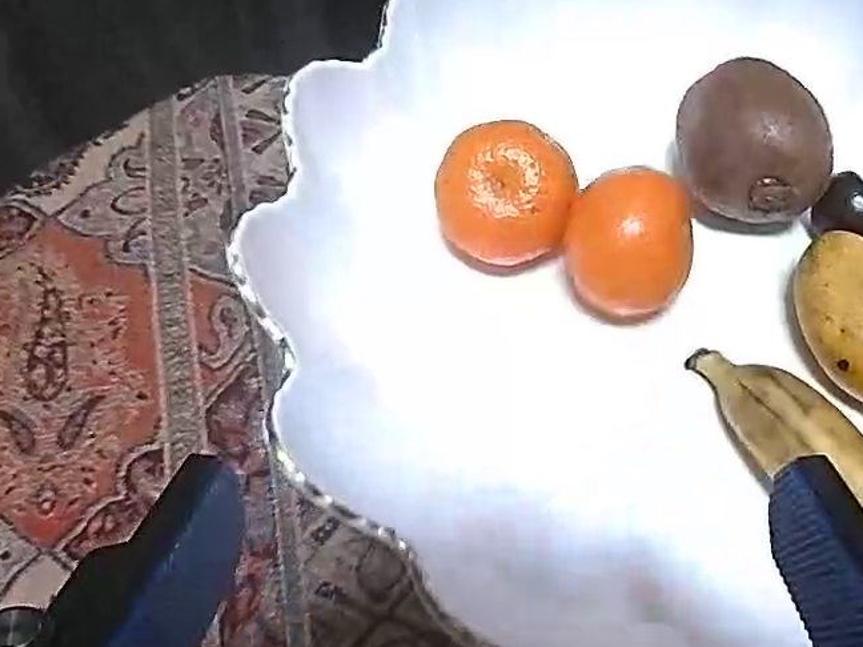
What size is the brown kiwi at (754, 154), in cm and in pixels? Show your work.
Actual span: about 6.0 cm
Opposite edges: (754, 57), (754, 229)
Apparent span = 229 - 57 = 172 px
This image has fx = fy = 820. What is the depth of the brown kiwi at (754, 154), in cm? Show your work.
Distance from the camera = focal length * actual span / apparent span = 820 * 6.0 / 172 = 28.6 cm
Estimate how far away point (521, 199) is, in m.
0.260
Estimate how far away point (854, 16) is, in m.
0.299
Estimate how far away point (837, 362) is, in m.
0.237
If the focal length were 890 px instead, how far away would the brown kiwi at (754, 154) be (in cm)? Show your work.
Distance from the camera = focal length * actual span / apparent span = 890 * 6.0 / 172 = 31.0 cm
